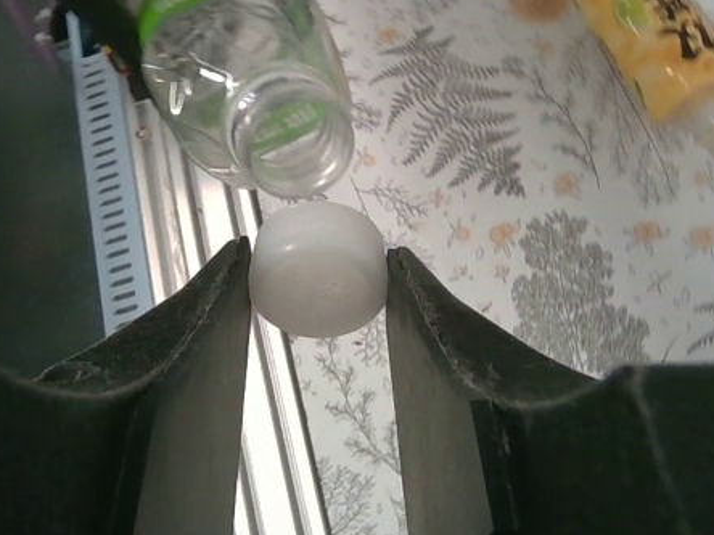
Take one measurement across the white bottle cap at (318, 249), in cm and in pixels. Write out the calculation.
True span ~ 3.0 cm
Endpoints: (318, 201), (318, 338)
Apparent span = 338 - 201 = 137 px
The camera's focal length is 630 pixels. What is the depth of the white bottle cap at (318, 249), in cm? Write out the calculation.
Depth = focal length * true span / apparent span = 630 * 3.0 / 137 = 13.8 cm
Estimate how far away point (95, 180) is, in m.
0.51
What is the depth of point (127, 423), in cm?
5.5
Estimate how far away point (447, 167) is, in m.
0.47
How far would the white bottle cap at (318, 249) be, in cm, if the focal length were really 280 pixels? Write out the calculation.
Depth = focal length * true span / apparent span = 280 * 3.0 / 137 = 6.1 cm
